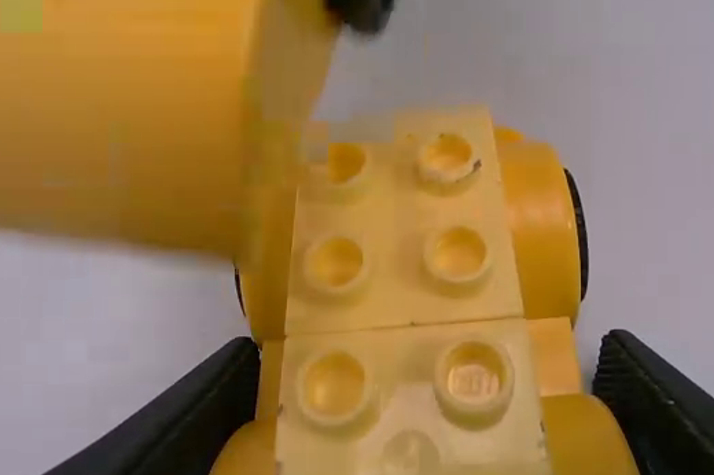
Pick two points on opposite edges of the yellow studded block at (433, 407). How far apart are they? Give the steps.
Real size ≈ 3.0 cm
Edge pixels: (279, 407), (538, 407)
Size in the image = 538 − 279 = 259 px
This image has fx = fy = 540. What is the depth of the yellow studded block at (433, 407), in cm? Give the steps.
Distance from the camera = focal length × real size ÷ size in the image = 540 × 3.0 ÷ 259 = 6.3 cm
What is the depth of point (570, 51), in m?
0.146
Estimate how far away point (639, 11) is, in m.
0.153
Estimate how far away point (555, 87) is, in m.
0.139
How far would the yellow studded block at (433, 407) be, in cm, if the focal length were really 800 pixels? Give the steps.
Distance from the camera = focal length × real size ÷ size in the image = 800 × 3.0 ÷ 259 = 9.3 cm
